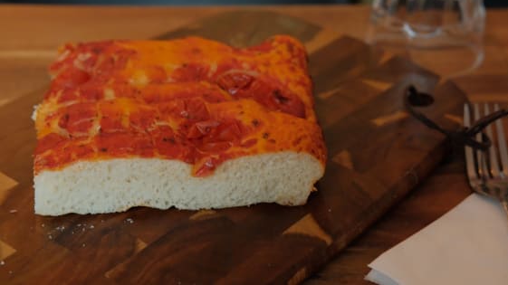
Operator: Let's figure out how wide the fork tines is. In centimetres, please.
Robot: 2.1
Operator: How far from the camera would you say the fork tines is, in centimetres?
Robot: 62.0
